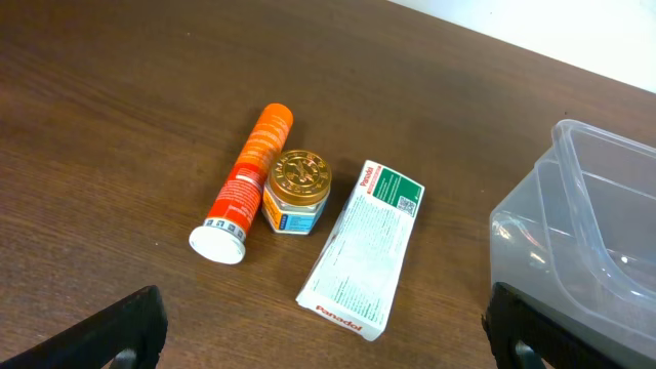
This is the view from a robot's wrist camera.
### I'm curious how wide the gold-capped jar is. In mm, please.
40 millimetres.

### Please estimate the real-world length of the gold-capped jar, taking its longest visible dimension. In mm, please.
57 millimetres.

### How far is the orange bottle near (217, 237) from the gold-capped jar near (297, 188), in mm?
55 millimetres.

